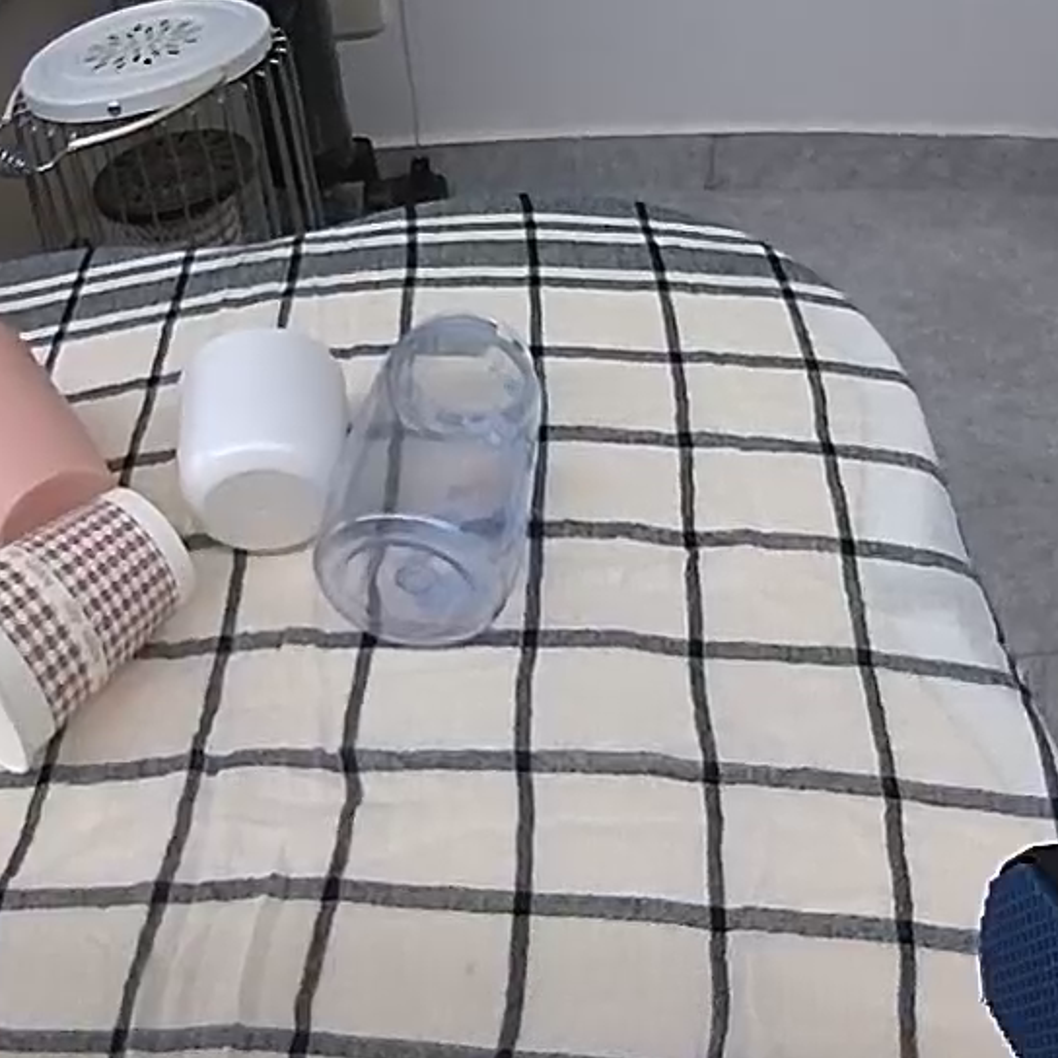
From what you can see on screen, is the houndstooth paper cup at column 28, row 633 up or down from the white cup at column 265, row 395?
Down.
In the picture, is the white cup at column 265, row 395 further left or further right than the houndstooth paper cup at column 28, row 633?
Right.
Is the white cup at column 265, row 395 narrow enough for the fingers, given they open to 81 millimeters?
Yes.
